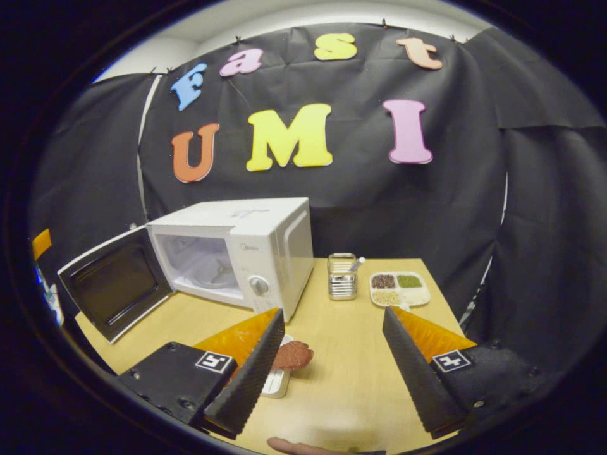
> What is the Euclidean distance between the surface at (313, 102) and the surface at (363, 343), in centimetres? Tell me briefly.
From the surface at (313, 102) to the surface at (363, 343) it is 88.0 cm.
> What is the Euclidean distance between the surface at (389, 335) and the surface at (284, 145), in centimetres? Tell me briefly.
From the surface at (389, 335) to the surface at (284, 145) it is 76.4 cm.
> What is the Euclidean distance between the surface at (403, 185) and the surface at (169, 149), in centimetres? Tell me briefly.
From the surface at (403, 185) to the surface at (169, 149) it is 114.7 cm.
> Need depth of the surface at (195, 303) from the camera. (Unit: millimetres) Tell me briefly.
From the lens, the surface at (195, 303) is about 501 mm away.
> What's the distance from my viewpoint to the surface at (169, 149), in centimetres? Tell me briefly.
The distance from the camera to the surface at (169, 149) is 83.0 cm.
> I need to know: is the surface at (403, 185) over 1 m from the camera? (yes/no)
no
